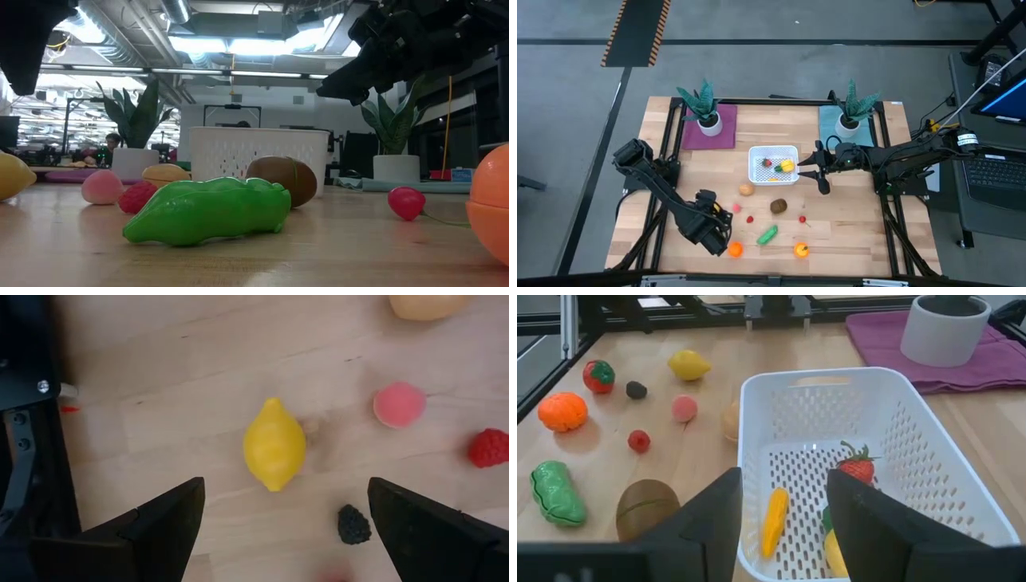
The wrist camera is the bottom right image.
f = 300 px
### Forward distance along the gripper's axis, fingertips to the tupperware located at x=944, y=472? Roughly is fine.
10 cm.

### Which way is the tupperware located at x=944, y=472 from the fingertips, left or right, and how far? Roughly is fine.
It's 13 cm right.

